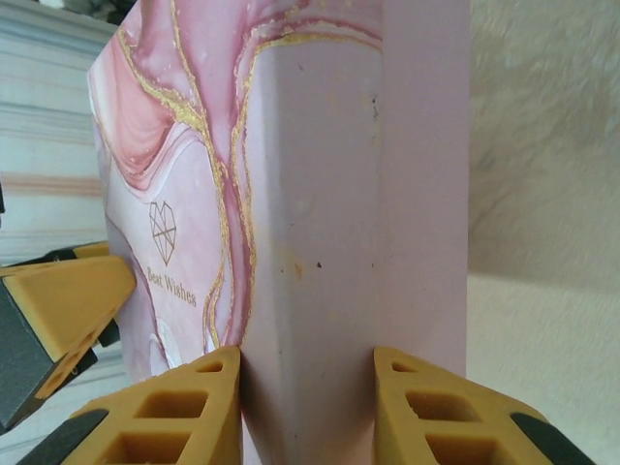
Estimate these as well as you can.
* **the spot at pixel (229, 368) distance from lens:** 8.1 centimetres.
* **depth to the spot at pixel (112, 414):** 6.4 centimetres.
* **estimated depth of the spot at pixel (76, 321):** 14.3 centimetres.
